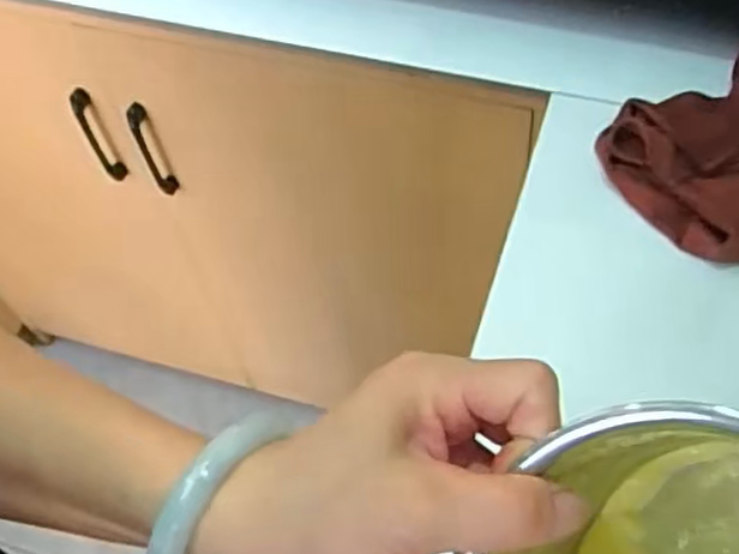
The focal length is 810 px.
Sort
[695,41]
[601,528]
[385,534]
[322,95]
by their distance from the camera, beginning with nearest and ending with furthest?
[385,534] < [601,528] < [695,41] < [322,95]

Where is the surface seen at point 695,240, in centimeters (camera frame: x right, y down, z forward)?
(20.7, -2.3, 50.7)

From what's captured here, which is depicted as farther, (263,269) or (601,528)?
(263,269)

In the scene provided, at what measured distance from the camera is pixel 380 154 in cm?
90.3

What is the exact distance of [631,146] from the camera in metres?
0.54

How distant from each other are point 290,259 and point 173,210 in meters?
0.15

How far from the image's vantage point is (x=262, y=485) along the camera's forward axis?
25.0 cm

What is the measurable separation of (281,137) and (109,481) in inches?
26.99

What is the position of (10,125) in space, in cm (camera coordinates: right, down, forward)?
(-40.0, -16.9, 93.3)

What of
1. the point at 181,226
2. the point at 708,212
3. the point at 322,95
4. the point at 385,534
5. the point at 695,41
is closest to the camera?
the point at 385,534

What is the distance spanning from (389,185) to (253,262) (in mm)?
209

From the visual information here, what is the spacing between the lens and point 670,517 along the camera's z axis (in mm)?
311

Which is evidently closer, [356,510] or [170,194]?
[356,510]

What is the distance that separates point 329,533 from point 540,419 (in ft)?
0.24

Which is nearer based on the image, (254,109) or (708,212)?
(708,212)

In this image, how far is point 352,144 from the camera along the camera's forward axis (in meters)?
0.91

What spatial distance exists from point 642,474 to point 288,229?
0.72 metres

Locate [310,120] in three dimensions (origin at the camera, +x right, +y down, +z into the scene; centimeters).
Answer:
(-6.4, -17.0, 89.0)

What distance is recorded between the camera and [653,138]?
0.54 m

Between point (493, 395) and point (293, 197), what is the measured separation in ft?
2.43

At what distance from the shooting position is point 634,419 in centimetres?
23.4

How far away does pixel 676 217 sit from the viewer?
1.699ft

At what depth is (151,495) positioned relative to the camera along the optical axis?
262 millimetres
